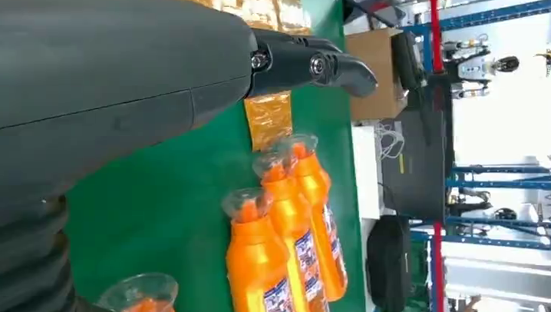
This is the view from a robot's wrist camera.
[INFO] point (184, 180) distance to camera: 0.357 m.
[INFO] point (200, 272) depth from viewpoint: 0.371 m.
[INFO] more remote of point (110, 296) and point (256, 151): Point (256, 151).
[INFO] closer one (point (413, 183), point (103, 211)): Point (103, 211).
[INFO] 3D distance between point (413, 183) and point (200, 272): 0.858 m.
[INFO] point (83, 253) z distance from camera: 0.262 m.
